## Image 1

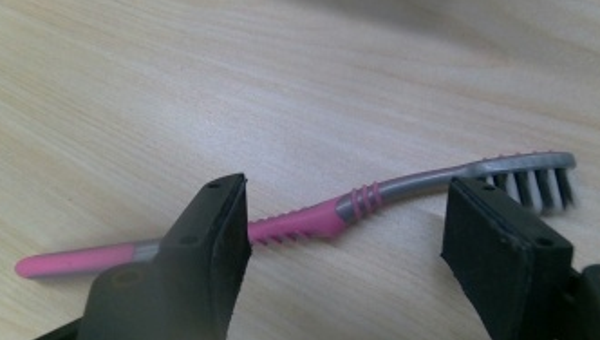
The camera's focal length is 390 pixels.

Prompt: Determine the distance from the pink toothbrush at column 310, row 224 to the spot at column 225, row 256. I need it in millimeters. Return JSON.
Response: {"answer_mm": 47}

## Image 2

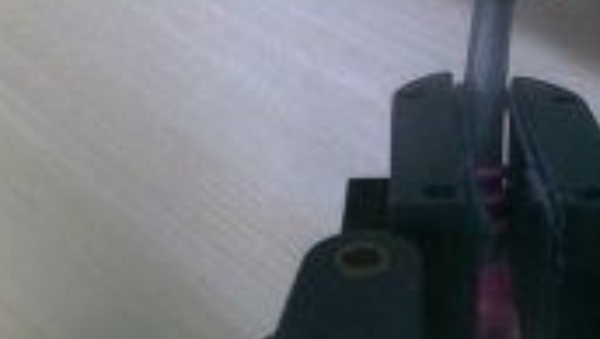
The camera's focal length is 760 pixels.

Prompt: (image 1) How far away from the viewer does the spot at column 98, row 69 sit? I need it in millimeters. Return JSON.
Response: {"answer_mm": 171}

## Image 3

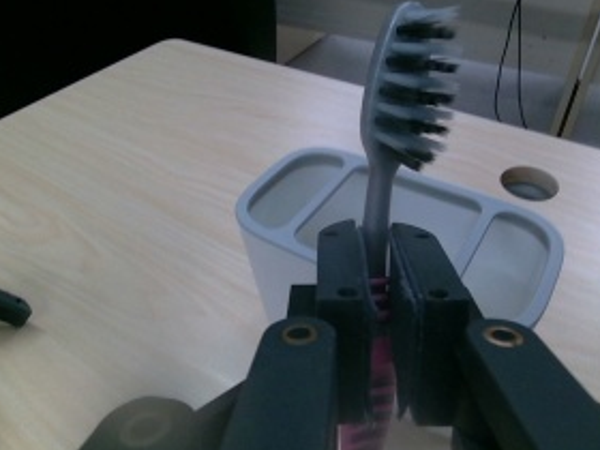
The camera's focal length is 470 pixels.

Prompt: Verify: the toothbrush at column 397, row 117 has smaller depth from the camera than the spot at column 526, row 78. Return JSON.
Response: {"answer": true}

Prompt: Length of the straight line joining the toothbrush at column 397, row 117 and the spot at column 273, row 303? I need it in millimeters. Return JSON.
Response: {"answer_mm": 190}

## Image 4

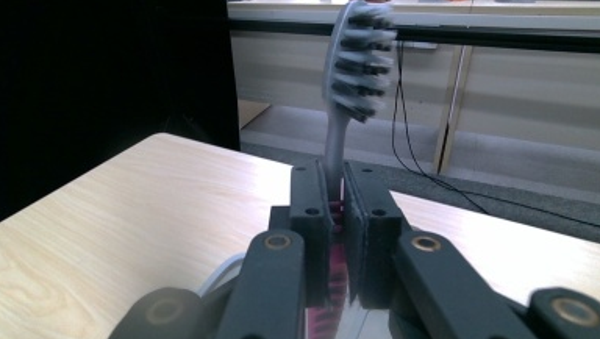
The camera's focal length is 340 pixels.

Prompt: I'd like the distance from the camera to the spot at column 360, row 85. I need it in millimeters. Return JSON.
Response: {"answer_mm": 89}

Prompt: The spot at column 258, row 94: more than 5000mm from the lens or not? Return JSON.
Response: {"answer": false}

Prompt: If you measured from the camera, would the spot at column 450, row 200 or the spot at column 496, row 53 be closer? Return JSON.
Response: {"answer": "spot at column 496, row 53"}

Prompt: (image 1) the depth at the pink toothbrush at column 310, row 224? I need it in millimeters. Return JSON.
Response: {"answer_mm": 124}

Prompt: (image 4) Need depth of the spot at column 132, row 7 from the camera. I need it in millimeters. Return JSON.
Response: {"answer_mm": 1223}

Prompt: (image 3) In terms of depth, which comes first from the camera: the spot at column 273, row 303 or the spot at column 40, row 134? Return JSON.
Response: {"answer": "spot at column 273, row 303"}

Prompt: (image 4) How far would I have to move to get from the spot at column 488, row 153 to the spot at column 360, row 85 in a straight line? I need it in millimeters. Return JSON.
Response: {"answer_mm": 1941}

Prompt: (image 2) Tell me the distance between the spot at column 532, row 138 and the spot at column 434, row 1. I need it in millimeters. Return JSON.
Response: {"answer_mm": 118}

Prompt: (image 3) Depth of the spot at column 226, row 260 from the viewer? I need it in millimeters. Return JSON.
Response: {"answer_mm": 366}

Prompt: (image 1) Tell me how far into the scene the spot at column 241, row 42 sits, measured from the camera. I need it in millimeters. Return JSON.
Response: {"answer_mm": 159}

